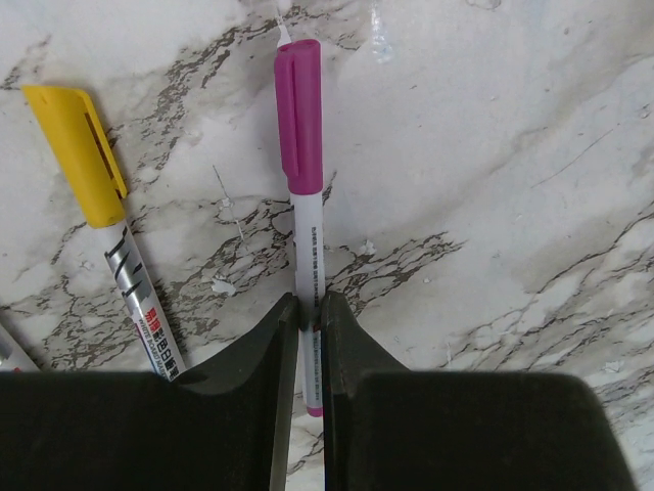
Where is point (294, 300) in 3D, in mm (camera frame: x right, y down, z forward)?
(-12, 16, 131)

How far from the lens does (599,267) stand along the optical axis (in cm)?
17.1

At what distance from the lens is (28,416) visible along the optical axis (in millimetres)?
32

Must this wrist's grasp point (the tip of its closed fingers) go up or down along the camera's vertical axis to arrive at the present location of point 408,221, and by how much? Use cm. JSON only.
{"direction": "up", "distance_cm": 2.9}

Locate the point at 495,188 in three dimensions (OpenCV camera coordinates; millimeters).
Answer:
(61, -23, 148)

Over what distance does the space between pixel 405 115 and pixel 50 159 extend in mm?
112

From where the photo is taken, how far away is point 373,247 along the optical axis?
0.493 feet

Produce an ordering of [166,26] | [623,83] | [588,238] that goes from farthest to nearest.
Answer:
[588,238] → [623,83] → [166,26]

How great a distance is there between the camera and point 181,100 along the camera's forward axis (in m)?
0.121

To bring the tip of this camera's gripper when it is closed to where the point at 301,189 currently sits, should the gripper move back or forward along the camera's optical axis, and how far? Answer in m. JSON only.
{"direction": "back", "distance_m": 0.028}

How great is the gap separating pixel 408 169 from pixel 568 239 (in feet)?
0.254

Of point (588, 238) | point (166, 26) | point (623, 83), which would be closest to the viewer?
point (166, 26)

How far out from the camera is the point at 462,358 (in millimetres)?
180

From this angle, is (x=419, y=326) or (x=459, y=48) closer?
(x=459, y=48)

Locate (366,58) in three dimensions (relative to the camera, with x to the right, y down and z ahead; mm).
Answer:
(11, -60, 124)

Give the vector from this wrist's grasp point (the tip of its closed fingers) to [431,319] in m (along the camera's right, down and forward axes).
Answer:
(0.050, 0.010, 0.019)

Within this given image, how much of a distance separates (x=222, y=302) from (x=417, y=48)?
0.361 feet

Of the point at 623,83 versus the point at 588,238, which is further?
the point at 588,238

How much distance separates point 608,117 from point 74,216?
0.189 metres

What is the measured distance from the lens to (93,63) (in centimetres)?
11.3

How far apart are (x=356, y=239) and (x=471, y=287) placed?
55 millimetres

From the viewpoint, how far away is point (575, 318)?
0.181m

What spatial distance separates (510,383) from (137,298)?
0.128m

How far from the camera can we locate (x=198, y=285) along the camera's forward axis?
0.146 metres

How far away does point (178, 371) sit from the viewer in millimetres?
150

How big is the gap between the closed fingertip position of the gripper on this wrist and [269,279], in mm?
18
